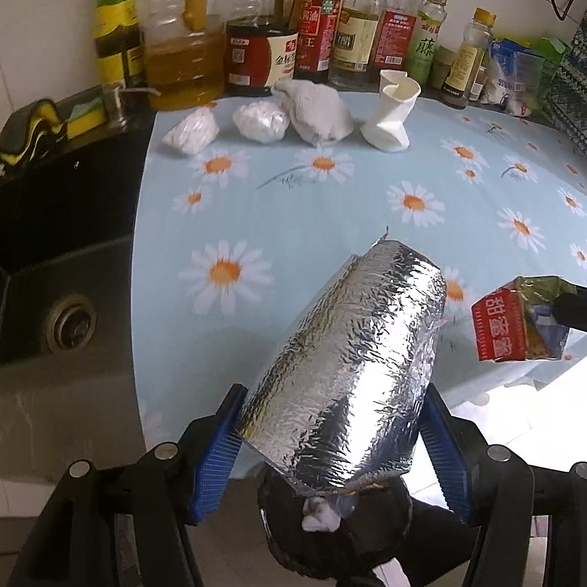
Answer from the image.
Q1. I'd like to know the width of the silver foil wrapper seen at 332,416. Give it in centimeters. Number only.
A1. 4.9

